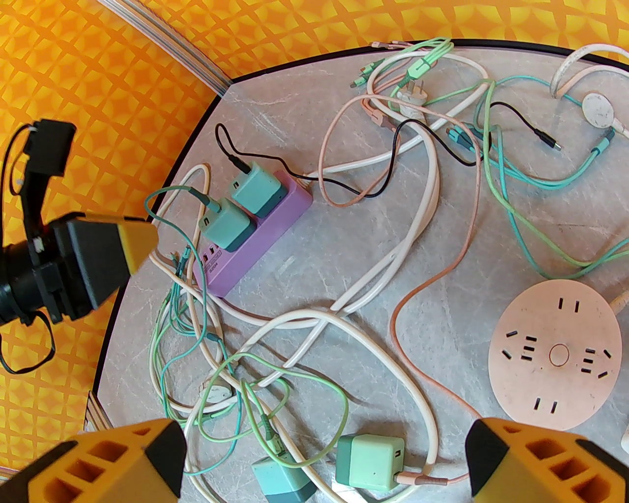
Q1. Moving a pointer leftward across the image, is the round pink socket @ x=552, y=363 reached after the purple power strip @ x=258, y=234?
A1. no

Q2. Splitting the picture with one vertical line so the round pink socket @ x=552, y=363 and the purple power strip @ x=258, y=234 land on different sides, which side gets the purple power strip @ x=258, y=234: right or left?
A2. left

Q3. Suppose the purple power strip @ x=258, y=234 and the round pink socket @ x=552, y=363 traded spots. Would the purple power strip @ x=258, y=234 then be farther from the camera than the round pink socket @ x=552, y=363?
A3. no

